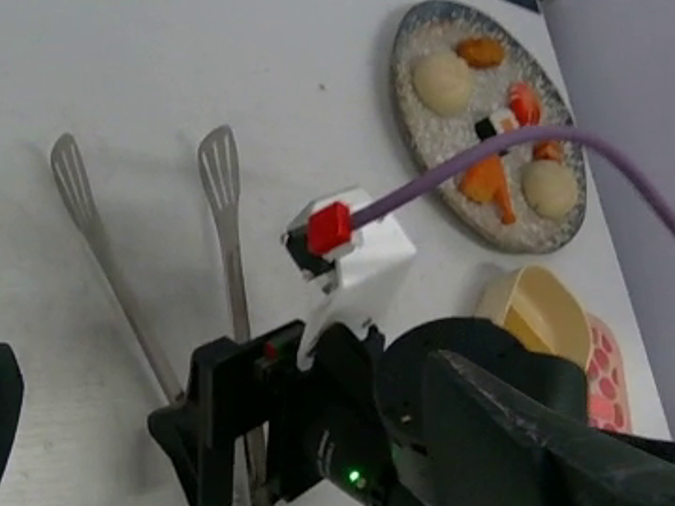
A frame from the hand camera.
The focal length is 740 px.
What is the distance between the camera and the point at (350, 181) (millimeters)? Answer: That's 611 mm.
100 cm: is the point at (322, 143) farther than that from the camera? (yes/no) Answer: No
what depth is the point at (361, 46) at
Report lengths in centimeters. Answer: Approximately 68.3 cm.
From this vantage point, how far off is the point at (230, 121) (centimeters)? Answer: Looks like 54.9 cm.
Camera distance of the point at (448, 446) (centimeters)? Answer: The camera is 13.1 cm from the point at (448, 446).
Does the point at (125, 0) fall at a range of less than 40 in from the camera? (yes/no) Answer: Yes
